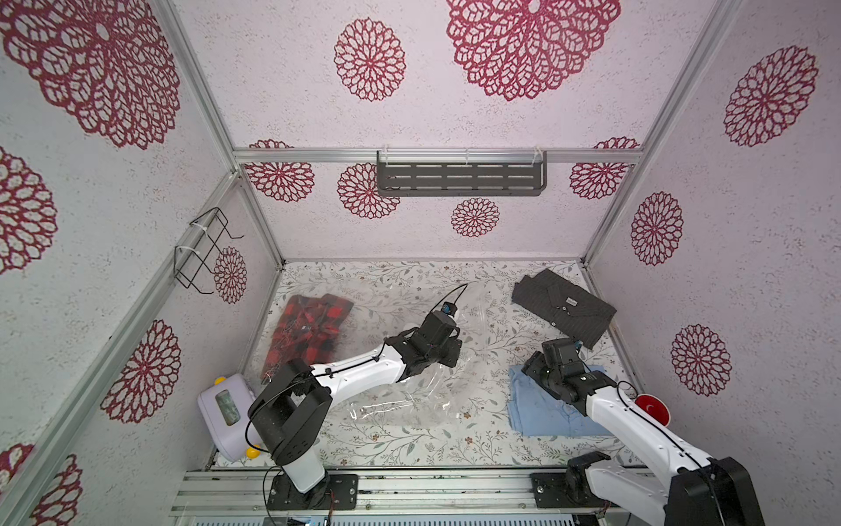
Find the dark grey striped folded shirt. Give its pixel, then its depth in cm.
(557, 300), 109.3 cm
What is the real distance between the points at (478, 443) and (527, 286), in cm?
56.0
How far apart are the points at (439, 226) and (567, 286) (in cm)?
50.1
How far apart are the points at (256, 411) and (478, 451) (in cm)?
56.0
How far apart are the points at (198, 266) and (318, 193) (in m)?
0.43
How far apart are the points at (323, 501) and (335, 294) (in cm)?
61.9
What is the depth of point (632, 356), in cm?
103.2
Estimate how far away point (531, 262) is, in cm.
123.7
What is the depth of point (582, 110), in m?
0.87
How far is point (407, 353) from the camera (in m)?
0.63
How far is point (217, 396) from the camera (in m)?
0.81
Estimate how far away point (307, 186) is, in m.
1.04
